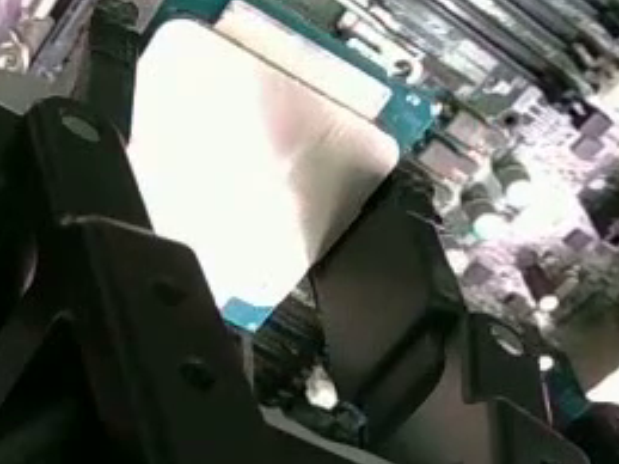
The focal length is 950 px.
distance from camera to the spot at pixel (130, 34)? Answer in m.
0.135 m.
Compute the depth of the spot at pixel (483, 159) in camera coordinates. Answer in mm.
255 mm.
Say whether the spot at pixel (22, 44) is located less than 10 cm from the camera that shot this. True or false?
False.
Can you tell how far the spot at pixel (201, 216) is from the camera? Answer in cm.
15.0 cm.
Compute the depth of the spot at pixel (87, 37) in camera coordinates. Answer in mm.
131 mm.
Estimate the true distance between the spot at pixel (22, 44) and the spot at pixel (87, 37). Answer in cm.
10.0 cm.
